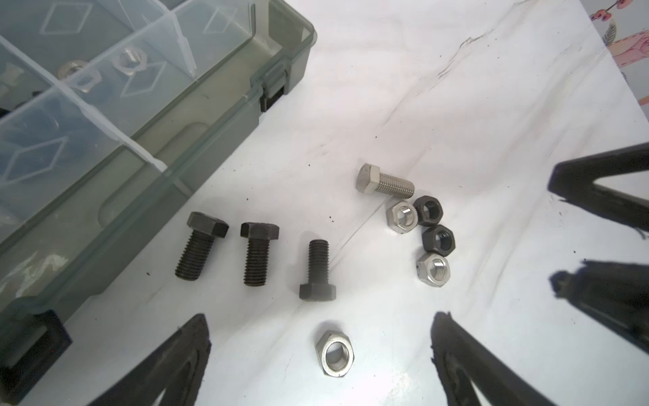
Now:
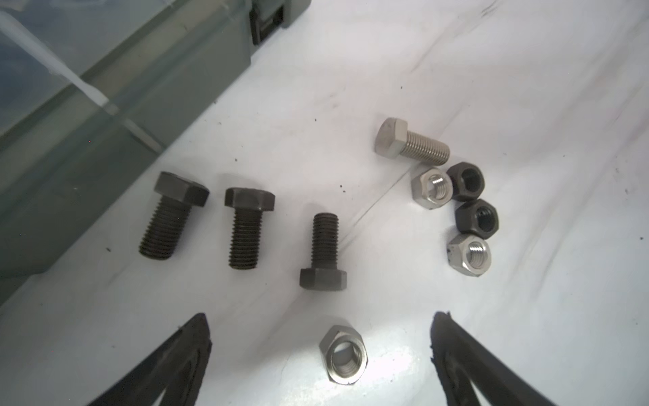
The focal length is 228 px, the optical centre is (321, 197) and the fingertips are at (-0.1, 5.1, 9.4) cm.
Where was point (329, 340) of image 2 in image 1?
[323, 342]
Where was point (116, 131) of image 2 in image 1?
[167, 187]
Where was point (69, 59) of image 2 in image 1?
[123, 128]
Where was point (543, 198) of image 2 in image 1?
[492, 222]
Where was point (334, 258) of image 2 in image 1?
[326, 275]
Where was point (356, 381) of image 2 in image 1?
[345, 374]
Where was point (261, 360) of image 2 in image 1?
[269, 360]
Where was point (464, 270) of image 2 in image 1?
[430, 282]
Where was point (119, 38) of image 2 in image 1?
[158, 108]
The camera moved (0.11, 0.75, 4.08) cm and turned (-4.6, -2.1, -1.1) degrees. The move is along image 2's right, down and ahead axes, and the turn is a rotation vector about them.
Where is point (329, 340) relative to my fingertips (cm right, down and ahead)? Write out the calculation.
In image 1: (323, 342)
Lens distortion: small, but non-square pixels can throw off triangulation
Depth ≈ 12.8 cm
Right of the camera ≈ 0.5 cm
Down from the camera ≈ 7.6 cm
Offset = (right, down, depth) - fingertips = (0.5, 7.6, 12.8) - (-0.1, 5.1, 9.4) = (0.6, 2.5, 3.4) cm
If I closed now, would that point be between the fingertips? no
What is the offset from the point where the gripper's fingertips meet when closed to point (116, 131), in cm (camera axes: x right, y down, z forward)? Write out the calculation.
In image 1: (167, 187)
Lens distortion: small
Corrected for the turn = (167, 187) rotated by (4.6, 2.1, 1.1) degrees = (178, 166)
Disparity in x = 178 - 116 = 62 px
Pixels from centre = 178 - 321 = -143 px
Depth = (focal length × move right - pixels from centre × move ahead) / disparity = (228 × 0.11 - (-143) × 4.08) / 62 = (25.08 - (-583.44)) / 62 = 608.52 / 62 = 9.8 cm
Right of the camera ≈ -8.8 cm
Down from the camera ≈ -2.6 cm
Offset = (right, down, depth) - fingertips = (-8.8, -2.6, 9.8) - (-0.1, 5.1, 9.4) = (-8.7, -7.7, 0.4) cm
If I closed now, would that point be between the fingertips? no
